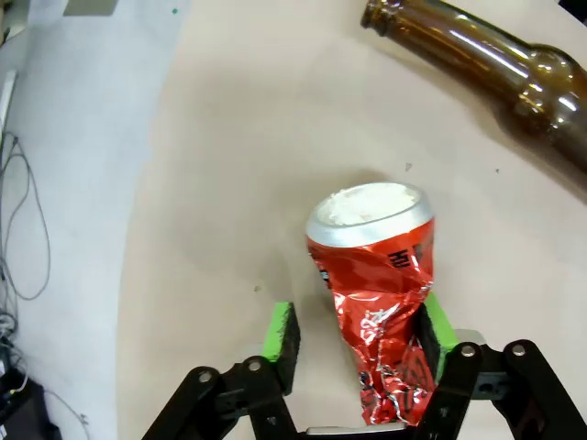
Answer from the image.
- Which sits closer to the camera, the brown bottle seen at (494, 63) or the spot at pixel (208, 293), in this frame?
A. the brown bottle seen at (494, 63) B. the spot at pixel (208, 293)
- A
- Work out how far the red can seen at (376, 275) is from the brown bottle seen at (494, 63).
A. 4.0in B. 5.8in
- A
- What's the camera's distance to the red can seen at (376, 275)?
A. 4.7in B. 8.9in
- A
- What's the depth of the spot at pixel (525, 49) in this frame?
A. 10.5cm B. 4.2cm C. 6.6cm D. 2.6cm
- A
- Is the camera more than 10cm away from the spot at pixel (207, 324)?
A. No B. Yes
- B
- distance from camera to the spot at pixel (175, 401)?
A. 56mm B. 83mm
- B
